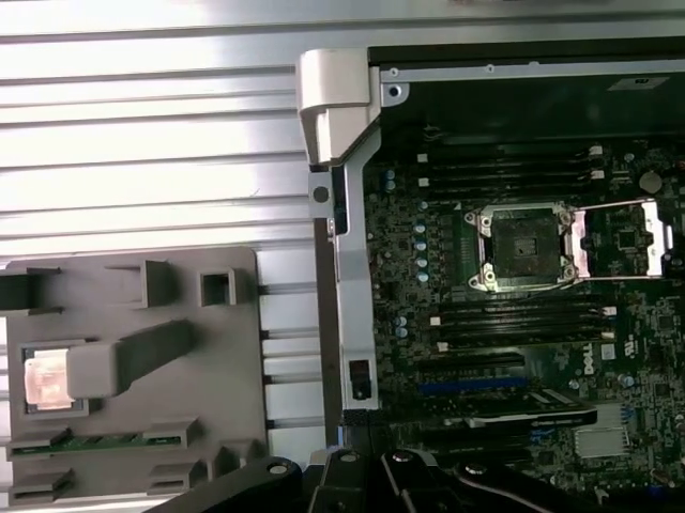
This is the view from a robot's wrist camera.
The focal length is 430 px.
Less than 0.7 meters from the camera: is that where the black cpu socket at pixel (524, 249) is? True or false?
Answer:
True.
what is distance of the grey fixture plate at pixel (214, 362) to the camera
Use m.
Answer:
0.371 meters.
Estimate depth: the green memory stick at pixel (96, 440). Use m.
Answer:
0.353 meters.
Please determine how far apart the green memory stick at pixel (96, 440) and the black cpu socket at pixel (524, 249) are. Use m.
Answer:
0.397 meters.
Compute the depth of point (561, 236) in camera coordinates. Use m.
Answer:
0.362 meters.
